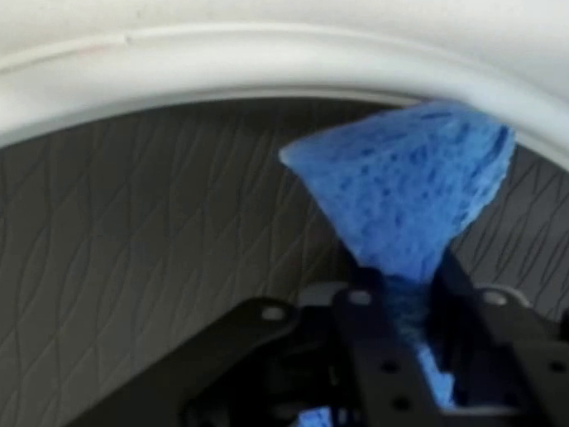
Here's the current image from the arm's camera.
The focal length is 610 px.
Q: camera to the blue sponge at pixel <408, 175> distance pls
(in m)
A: 0.139 metres, roughly.
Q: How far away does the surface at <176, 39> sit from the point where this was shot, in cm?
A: The surface at <176, 39> sits about 15.0 centimetres away.
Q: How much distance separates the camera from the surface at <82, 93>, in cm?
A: Somewhere near 14.0 centimetres.
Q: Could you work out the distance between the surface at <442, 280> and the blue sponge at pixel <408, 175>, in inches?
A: About 1.0 inches, straight-line.
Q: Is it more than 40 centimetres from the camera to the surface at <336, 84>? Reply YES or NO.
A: NO
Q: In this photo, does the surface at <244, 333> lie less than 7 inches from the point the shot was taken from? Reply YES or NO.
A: YES
